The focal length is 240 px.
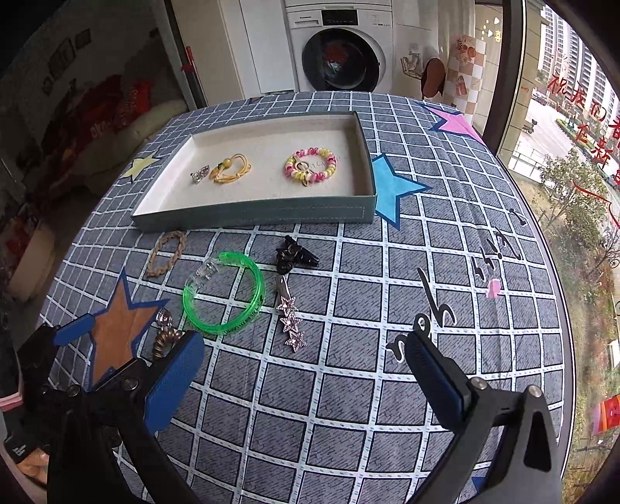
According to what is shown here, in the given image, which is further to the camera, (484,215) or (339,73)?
(339,73)

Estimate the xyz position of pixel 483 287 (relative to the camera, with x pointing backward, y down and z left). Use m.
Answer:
(-0.174, 0.021, -0.166)

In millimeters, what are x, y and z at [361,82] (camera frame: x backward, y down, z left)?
(-979, -976, -311)

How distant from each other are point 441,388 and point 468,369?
115 millimetres

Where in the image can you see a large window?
(573, 155)

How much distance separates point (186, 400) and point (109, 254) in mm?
246

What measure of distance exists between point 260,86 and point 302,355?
1.673 m

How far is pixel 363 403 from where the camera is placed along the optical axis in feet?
0.473

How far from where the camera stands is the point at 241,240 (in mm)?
233

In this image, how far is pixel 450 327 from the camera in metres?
0.162

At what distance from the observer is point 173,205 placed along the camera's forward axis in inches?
11.30

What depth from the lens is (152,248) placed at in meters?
0.250

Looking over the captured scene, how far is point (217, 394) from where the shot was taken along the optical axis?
0.518 ft

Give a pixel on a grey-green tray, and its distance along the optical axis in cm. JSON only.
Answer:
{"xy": [252, 217], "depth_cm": 23.2}

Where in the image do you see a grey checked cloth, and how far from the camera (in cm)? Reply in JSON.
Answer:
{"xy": [387, 271], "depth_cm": 19.6}

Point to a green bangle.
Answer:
[223, 292]

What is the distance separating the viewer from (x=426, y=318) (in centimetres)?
17.0

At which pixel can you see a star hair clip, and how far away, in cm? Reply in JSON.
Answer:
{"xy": [290, 318], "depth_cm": 17.9}

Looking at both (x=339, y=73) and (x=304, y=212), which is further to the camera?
(x=339, y=73)

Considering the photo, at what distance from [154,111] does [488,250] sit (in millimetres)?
1485

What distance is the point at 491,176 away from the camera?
0.252 m
